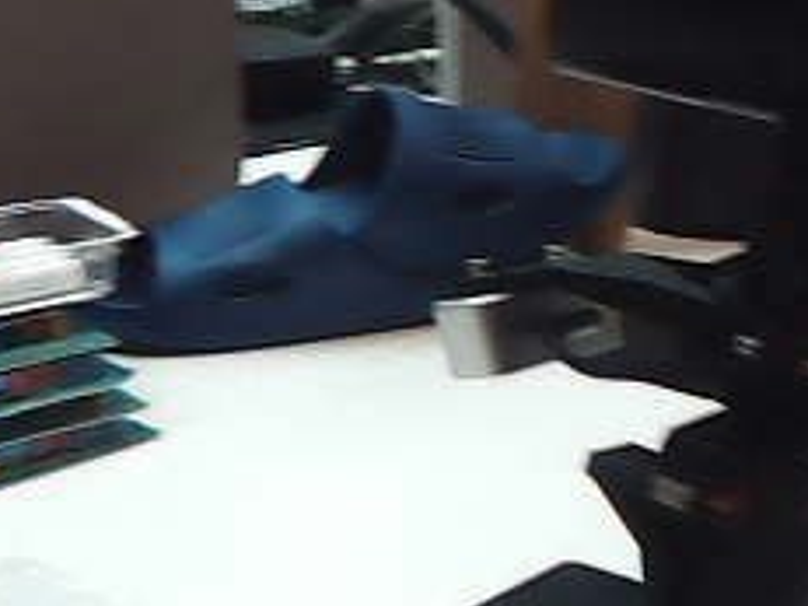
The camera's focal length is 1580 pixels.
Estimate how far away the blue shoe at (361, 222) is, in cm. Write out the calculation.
True size ≈ 25.1 cm
Edge pixels: (137, 349), (533, 125)
Apparent size = √((533 − 137)² + (349 − 125)²) = 455 px
Depth = focal length × true size / apparent size = 1580 × 25.1 / 455 = 87.2 cm
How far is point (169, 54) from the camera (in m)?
0.964
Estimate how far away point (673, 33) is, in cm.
38.0
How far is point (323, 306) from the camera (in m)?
0.840
